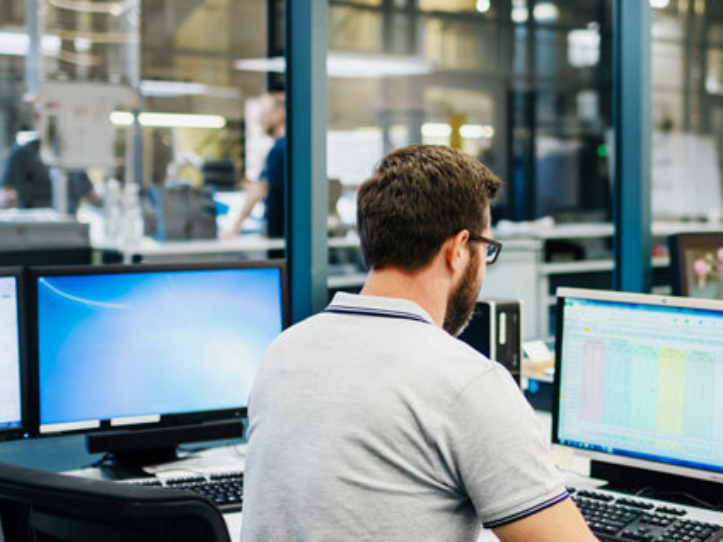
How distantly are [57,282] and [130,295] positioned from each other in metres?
0.15

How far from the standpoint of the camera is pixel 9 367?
7.46ft

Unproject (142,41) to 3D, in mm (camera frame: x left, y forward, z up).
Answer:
(1605, 8639, 1687)

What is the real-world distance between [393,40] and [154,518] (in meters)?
8.87

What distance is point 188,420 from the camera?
2476mm

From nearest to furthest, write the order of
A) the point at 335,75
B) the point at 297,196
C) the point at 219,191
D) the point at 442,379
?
the point at 442,379, the point at 297,196, the point at 219,191, the point at 335,75

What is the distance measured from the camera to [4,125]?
4.80 metres

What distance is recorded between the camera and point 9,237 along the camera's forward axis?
354 centimetres

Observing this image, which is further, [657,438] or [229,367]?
[229,367]

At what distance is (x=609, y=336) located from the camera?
2.19 m

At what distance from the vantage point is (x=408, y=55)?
32.5 ft

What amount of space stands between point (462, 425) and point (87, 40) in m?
4.16

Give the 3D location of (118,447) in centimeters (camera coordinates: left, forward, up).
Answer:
(51, 242, -37)

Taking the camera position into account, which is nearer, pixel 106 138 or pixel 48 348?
pixel 48 348

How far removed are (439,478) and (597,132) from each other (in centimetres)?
952

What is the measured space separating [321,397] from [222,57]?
786 centimetres

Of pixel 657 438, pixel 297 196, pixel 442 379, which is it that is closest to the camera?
pixel 442 379

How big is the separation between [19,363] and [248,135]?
5298 mm

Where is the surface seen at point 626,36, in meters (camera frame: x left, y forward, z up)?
(-0.87, 3.71, 0.77)

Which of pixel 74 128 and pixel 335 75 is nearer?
pixel 74 128

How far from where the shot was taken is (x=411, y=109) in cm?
996

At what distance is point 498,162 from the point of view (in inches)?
402

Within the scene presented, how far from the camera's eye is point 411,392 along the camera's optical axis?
4.68 feet
